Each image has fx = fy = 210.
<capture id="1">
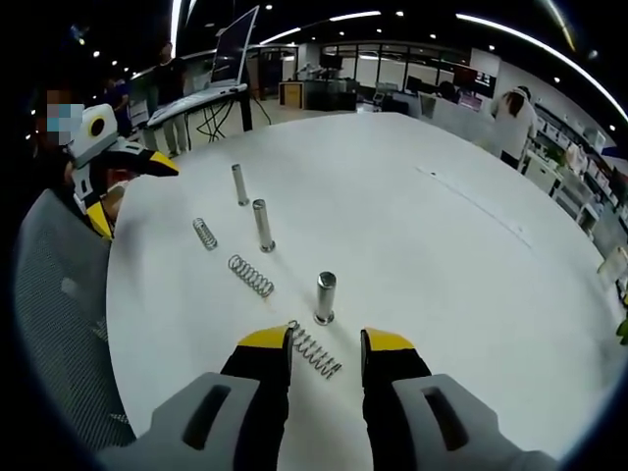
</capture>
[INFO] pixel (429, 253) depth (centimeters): 21.9
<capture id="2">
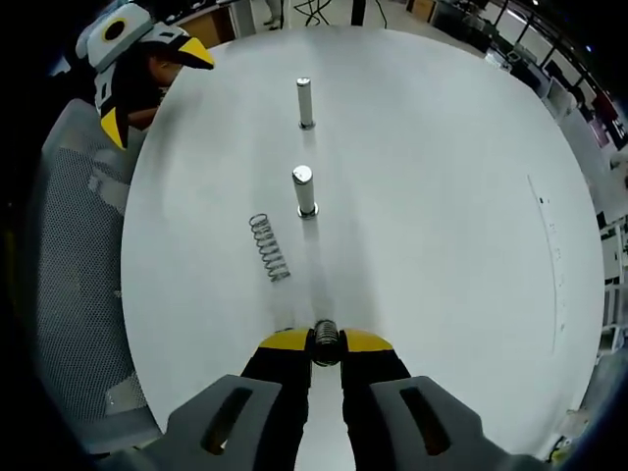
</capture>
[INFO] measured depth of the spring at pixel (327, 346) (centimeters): 10.2
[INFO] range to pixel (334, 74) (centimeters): 21.9
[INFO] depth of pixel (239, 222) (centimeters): 16.7
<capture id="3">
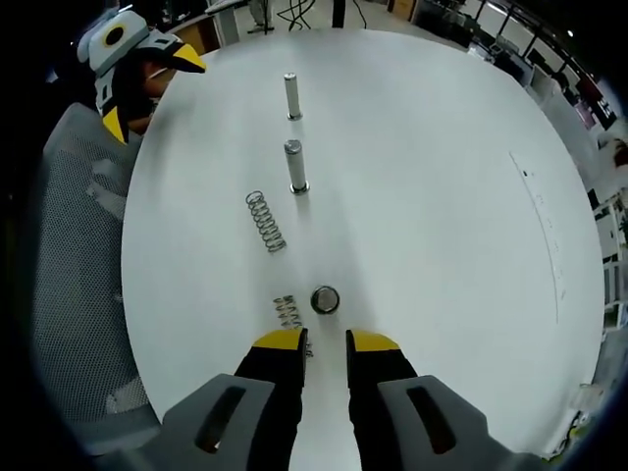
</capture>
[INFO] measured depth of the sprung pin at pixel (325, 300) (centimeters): 15.6
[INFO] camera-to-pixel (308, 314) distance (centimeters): 15.3
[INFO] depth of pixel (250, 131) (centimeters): 20.1
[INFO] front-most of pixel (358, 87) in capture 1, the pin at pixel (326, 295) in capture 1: pin at pixel (326, 295) in capture 1
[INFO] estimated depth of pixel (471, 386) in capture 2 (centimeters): 12.9
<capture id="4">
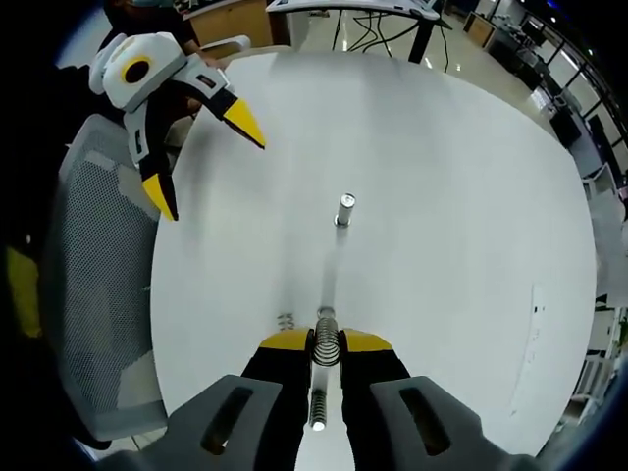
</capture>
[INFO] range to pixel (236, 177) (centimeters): 23.1
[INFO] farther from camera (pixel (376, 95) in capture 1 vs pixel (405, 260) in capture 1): pixel (376, 95) in capture 1
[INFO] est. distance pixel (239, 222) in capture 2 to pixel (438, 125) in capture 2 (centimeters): 25.0
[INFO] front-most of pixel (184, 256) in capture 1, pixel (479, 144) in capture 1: pixel (184, 256) in capture 1
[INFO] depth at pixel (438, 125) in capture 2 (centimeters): 19.9
